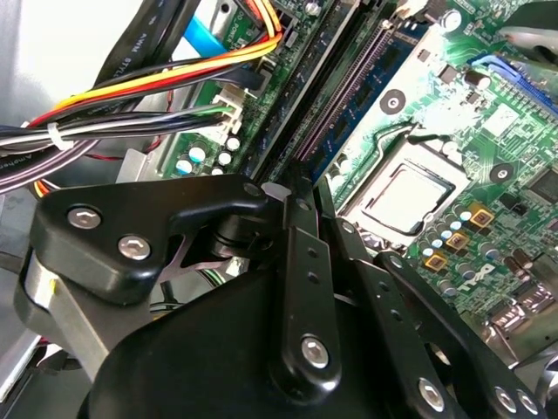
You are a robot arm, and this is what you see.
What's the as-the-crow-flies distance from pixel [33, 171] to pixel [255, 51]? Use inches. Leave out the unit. 3.4
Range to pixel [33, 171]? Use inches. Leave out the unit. 4.6
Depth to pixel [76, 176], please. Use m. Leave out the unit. 0.194
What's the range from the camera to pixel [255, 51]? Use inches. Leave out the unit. 4.5
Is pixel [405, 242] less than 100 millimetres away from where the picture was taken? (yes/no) no
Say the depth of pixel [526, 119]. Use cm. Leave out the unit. 16.5
